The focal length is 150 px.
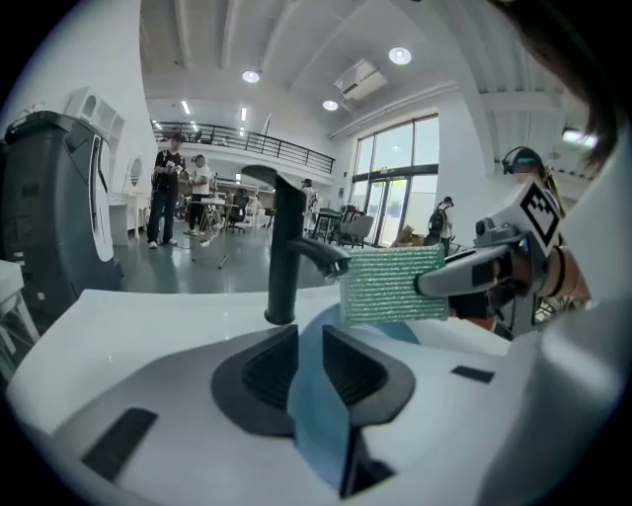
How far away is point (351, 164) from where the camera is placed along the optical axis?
16.913 feet

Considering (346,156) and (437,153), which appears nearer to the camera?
(437,153)

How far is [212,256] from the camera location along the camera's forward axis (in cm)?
166.4

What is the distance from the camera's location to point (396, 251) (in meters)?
0.147

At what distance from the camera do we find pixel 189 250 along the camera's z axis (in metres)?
1.663

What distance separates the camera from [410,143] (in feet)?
10.765

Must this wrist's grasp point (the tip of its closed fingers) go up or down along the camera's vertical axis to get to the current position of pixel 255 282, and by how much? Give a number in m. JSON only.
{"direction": "down", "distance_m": 0.225}

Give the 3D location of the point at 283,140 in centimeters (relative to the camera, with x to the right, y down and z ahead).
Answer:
(-107.4, -415.9, 475.5)

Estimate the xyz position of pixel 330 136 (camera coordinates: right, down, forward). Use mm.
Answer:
(755, -4886, 5365)

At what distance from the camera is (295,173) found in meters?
5.311

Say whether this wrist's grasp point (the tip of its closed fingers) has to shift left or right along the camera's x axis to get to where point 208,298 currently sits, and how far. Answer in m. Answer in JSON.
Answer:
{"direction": "left", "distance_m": 0.168}

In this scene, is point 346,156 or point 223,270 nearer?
point 223,270

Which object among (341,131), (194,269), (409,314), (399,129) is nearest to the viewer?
(409,314)

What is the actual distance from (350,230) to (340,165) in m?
5.198

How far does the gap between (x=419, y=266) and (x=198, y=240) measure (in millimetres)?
2979

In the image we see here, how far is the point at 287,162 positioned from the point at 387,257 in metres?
5.991

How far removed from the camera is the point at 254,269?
156.0cm

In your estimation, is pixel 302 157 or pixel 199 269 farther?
pixel 302 157

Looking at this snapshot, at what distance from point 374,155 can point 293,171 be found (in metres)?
3.028

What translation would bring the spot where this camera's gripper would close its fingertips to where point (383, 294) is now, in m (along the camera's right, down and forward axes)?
(0.068, -0.008, 0.036)

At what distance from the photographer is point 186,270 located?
1170 millimetres

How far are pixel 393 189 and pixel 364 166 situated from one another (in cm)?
162.8

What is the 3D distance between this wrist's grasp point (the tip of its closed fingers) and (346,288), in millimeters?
55

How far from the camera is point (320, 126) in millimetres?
5031

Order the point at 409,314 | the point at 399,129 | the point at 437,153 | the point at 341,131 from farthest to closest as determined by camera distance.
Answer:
the point at 341,131, the point at 399,129, the point at 437,153, the point at 409,314

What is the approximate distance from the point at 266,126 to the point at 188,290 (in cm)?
606.6

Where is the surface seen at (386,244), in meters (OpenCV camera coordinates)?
(2.266, -0.213, 4.259)
